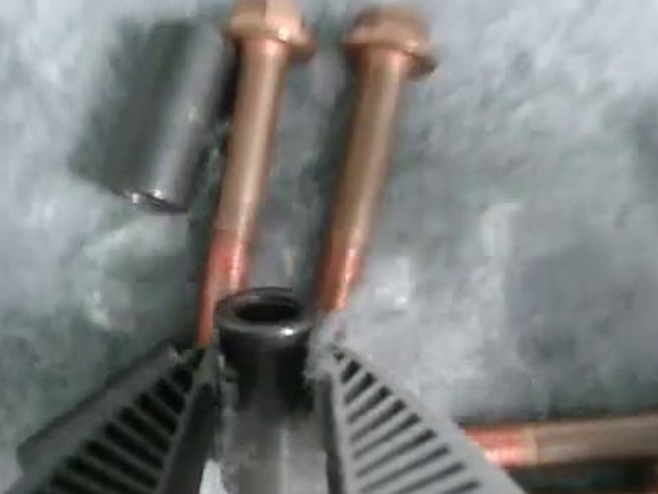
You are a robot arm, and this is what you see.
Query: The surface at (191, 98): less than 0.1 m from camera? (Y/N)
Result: N
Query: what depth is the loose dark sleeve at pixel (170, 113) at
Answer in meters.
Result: Maybe 0.138 m.
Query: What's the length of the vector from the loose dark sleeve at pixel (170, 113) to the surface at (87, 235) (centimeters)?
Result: Roughly 2.9 cm in a straight line.
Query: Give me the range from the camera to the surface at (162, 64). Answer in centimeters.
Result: Around 14.5 cm.
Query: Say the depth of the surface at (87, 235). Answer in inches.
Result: It's roughly 5.6 in from the lens.
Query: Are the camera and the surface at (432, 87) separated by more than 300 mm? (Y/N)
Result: N
